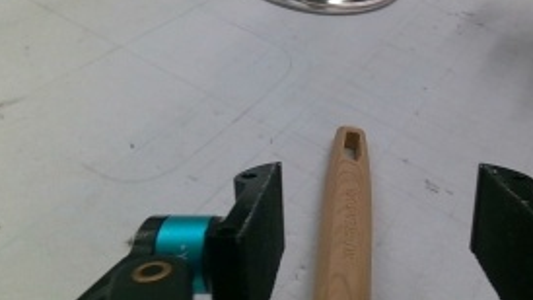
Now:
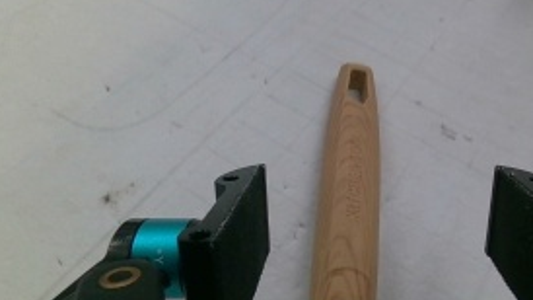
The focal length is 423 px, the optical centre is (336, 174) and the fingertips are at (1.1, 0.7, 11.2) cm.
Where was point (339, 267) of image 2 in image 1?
out of view
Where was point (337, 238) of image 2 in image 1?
[335, 276]
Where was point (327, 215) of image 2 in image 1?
[326, 257]
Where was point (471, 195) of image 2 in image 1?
[453, 242]
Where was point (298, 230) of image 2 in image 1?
[300, 272]
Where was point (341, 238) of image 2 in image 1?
[338, 277]
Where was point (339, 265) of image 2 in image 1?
out of view
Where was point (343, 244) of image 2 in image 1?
[340, 282]
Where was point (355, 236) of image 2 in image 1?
[350, 275]
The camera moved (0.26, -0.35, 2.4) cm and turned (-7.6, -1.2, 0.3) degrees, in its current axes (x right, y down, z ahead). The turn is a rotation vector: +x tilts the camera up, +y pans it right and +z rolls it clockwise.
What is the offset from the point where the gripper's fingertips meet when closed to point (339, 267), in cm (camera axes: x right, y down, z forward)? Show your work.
Same point in image 1: out of view, so can't triangulate
Depth ≈ 13.1 cm
Right of the camera = (x - centre x) · depth / focal length = (339 - 336) · 13.1 / 423 = 0.1 cm
Down from the camera = (y - centre y) · depth / focal length = (267 - 174) · 13.1 / 423 = 2.9 cm
From the fingertips = (right, down, depth) - fingertips = (0.1, 2.9, 13.1) - (1.1, 0.7, 11.2) = (-1.0, 2.2, 1.9) cm
Would closing now pinch that exact spot? no
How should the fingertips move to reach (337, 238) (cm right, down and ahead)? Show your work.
Same point in image 1: (335, 276)
Lens distortion: small
With the camera's turn undone = (335, 276) rotated by (7.6, 1.2, -0.3) degrees = (344, 218)
Shift in y = 218 - 238 = -20 px
Pixels from centre = 218 - 174 = 44 px
Depth = (focal length · move down - pixels from centre · move ahead) / shift = (423 · (-0.35) - 44 · 2.4) / (-20) = (-148.05 - 105.6) / (-20) = -253.65 / (-20) = 12.7 cm
Right of the camera = (x - centre x) · depth / focal length = (337 - 336) · 12.7 / 423 = 0.0 cm
Down from the camera = (y - centre y) · depth / focal length = (238 - 174) · 12.7 / 423 = 1.9 cm
From the fingertips = (right, down, depth) - fingertips = (0.0, 1.9, 12.7) - (1.1, 0.7, 11.2) = (-1.1, 1.2, 1.5) cm
Would closing now pinch that exact spot? maybe
